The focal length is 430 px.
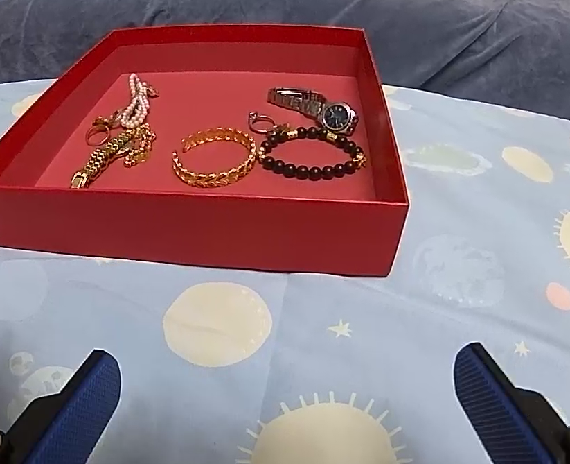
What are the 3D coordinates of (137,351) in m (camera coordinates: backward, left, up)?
(-0.182, 0.068, -0.055)

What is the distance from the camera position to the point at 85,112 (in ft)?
1.071

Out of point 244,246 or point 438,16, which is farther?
point 438,16

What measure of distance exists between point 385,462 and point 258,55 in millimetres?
343

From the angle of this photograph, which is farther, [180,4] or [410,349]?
[180,4]

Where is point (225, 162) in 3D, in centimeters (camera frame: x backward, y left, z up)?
(-28.3, 4.0, 4.7)

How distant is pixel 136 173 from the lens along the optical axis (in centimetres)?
27.5

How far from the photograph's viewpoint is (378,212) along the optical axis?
184 millimetres

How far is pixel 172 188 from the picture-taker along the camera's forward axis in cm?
26.5

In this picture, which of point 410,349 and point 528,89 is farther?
point 528,89

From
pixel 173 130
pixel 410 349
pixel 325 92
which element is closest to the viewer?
pixel 410 349

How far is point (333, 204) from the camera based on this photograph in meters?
0.182

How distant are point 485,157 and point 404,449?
0.230 m

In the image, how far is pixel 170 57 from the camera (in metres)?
0.374

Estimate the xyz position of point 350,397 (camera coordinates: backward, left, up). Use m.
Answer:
(-0.171, -0.028, -0.070)

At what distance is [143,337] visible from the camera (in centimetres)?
18.8

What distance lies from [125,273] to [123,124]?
149mm

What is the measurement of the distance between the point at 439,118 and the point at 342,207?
0.657 feet

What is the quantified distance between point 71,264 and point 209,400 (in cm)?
11.3

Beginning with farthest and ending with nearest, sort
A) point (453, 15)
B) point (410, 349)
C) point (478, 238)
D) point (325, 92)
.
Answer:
1. point (453, 15)
2. point (325, 92)
3. point (478, 238)
4. point (410, 349)

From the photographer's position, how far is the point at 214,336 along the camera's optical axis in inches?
7.51

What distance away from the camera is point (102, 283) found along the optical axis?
0.686 ft

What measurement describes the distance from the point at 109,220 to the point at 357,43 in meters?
0.273
